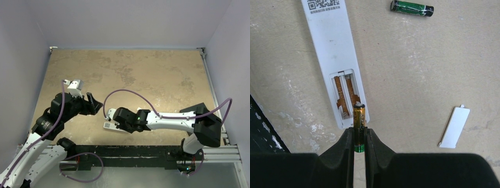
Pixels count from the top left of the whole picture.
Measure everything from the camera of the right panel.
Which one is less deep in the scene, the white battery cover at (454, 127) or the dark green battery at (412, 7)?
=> The dark green battery
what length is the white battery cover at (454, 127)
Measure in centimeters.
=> Around 6.5 centimeters
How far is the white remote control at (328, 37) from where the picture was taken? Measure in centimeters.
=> Around 14.7 centimeters
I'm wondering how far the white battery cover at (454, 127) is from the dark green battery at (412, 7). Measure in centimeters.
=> Around 16.3 centimeters
